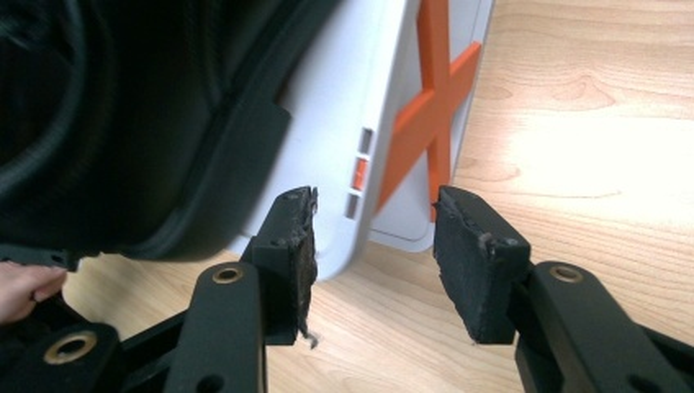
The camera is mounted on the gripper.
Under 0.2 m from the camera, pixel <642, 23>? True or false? False
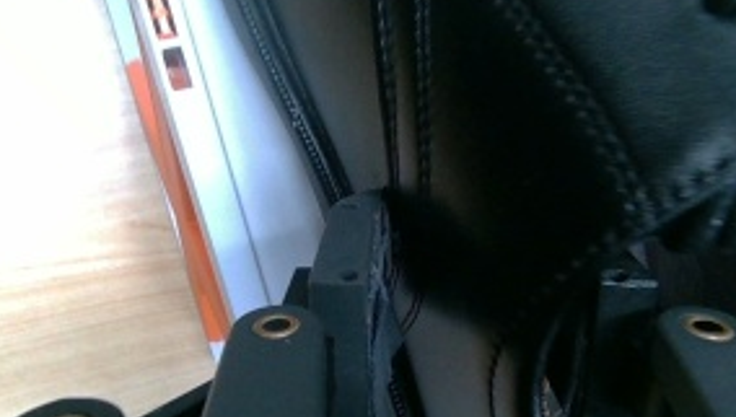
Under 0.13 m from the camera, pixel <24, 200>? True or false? False
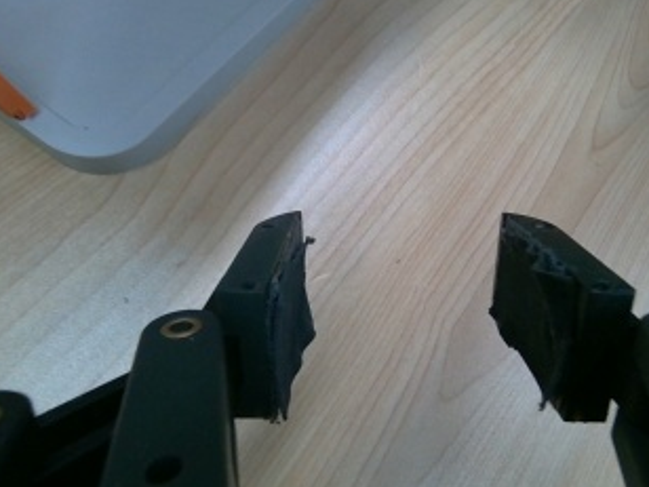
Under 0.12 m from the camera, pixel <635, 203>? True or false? False
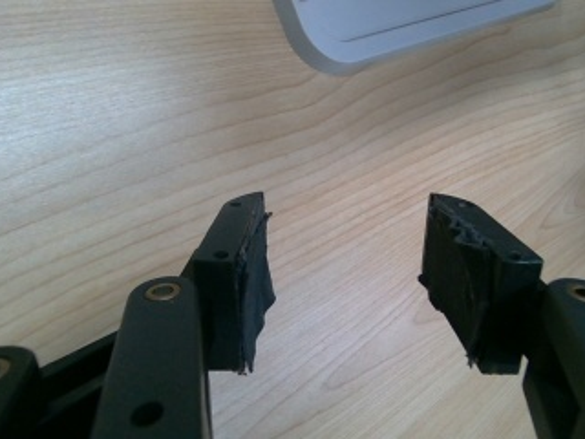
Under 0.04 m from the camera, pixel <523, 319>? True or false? False
